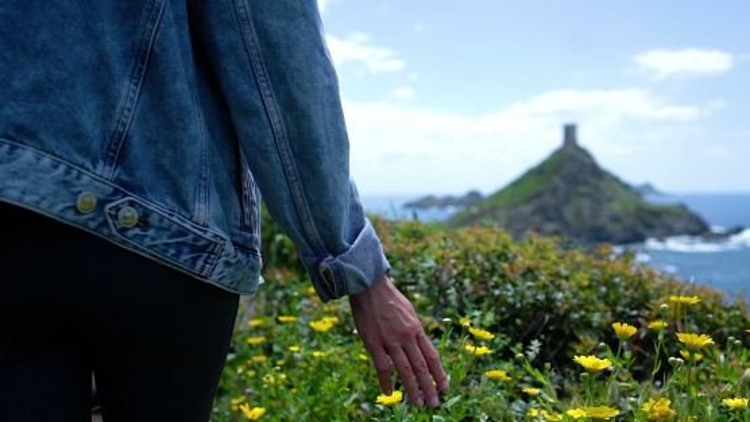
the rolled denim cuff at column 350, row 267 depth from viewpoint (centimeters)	189.9
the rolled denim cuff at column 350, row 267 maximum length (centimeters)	12.0
